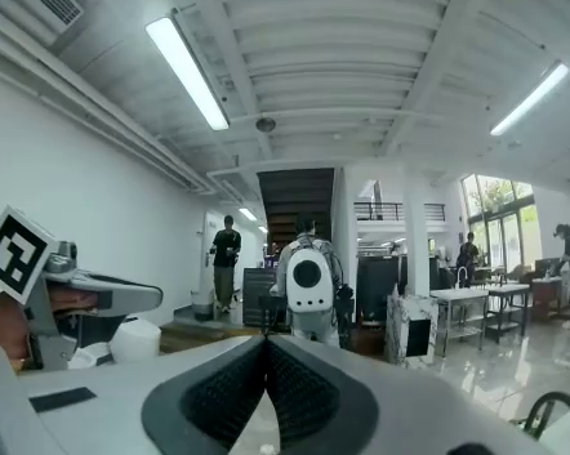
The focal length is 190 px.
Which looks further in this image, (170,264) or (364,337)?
(170,264)

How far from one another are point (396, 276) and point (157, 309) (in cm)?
343.7

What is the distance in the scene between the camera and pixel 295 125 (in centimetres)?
228.5

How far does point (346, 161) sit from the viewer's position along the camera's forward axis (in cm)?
266.4

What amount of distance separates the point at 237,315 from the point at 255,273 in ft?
3.228

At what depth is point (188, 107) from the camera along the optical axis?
5.989 feet

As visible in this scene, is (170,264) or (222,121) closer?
(222,121)

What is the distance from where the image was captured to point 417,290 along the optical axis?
2225 millimetres

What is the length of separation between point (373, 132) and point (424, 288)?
213.5 centimetres

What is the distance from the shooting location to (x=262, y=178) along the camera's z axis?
3.194m

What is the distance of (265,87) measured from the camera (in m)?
1.688

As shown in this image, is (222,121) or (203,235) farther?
(203,235)

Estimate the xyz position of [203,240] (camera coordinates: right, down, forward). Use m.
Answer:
(-1.671, 0.259, 3.775)

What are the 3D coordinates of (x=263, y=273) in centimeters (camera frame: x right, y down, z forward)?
(-28.8, 63.8, 261.8)

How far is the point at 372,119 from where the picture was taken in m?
2.115

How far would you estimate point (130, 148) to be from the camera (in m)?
1.792

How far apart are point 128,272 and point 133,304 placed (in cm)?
247.5

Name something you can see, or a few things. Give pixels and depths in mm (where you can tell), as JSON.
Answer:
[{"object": "dark staircase", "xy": [299, 188], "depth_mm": 3393}, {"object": "ribbed white ceiling", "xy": [399, 5]}]
